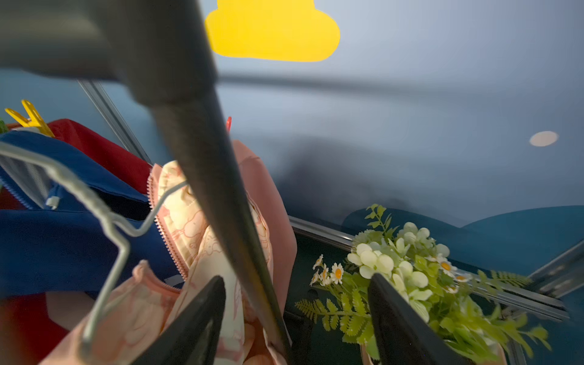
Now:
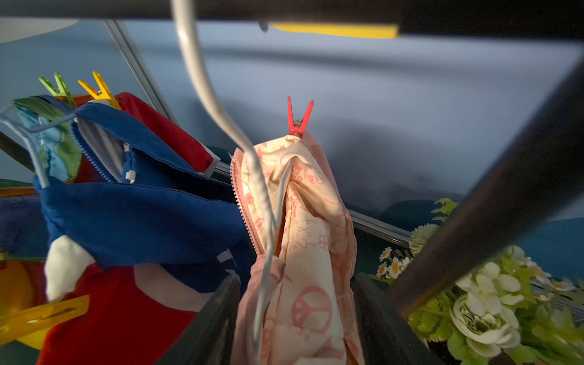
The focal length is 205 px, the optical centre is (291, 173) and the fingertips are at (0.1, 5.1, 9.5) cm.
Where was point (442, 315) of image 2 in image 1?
[368, 317]
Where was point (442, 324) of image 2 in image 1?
[367, 326]
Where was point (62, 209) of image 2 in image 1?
out of view
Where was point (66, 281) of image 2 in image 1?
out of view
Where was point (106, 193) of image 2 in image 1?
[16, 220]
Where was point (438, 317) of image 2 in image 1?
[364, 320]
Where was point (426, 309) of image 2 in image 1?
[354, 313]
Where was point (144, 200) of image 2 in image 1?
[62, 225]
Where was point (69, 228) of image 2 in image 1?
out of view
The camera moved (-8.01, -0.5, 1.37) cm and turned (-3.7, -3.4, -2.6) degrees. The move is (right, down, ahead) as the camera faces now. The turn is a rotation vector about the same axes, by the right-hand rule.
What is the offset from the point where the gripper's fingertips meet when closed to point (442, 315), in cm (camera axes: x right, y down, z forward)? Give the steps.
In image 1: (368, 317)
Lens distortion: small
With the camera's turn undone = (368, 317) rotated by (3.7, 3.4, 2.6) degrees = (372, 305)
Disparity in x = 372 - 442 = -70 px
Pixels from centre = 372 - 291 = 81 px
Depth = (focal length * move right - pixels from centre * move ahead) / disparity = (205 * (-8.01) - 81 * 1.37) / (-70) = (-1642.05 - 110.97) / (-70) = -1753.02 / (-70) = 25.0 cm
Right of the camera ≈ 18.4 cm
Down from the camera ≈ 16.2 cm
From the fingertips = (right, down, depth) - fingertips = (18.4, 16.2, 25.0) - (0.1, 5.1, 9.5) = (18.3, 11.1, 15.5) cm
Would closing now pinch that exact spot? no
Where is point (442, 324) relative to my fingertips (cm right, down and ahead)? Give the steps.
In image 1: (367, 326)
Lens distortion: small
With the camera's turn undone = (367, 326) rotated by (3.7, 3.4, 2.6) degrees = (371, 313)
Disparity in x = 371 - 442 = -71 px
Pixels from centre = 371 - 291 = 80 px
Depth = (focal length * move right - pixels from centre * move ahead) / disparity = (205 * (-8.01) - 80 * 1.37) / (-71) = (-1642.05 - 109.6) / (-71) = -1751.65 / (-71) = 24.7 cm
Right of the camera ≈ 18.3 cm
Down from the camera ≈ 17.1 cm
From the fingertips = (right, down, depth) - fingertips = (18.3, 17.1, 24.7) - (0.1, 5.1, 9.5) = (18.2, 12.0, 15.2) cm
Would closing now pinch that exact spot? no
